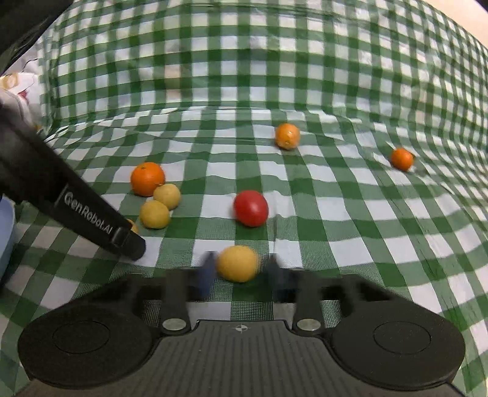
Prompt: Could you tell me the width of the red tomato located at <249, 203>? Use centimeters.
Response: 2.9 cm or so.

